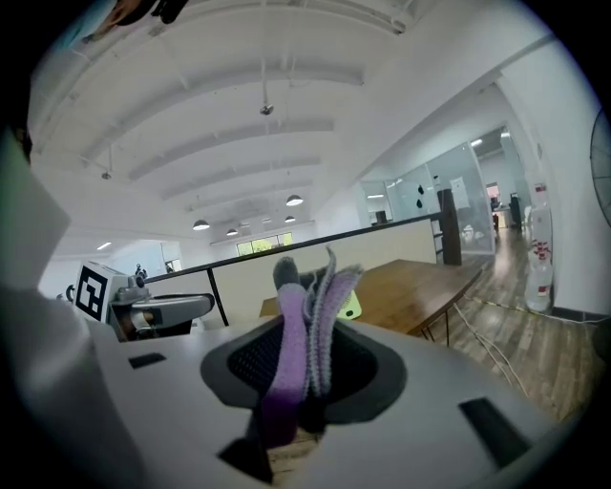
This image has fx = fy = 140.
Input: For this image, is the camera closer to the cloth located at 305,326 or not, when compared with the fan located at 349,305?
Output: yes
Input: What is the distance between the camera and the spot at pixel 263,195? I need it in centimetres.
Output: 508.2 centimetres
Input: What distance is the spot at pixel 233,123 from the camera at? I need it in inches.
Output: 89.8 inches
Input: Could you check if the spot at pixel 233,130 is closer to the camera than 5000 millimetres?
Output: yes
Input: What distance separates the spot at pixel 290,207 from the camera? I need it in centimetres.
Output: 613.3 centimetres
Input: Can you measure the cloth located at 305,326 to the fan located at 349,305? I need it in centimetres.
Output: 45.0 centimetres
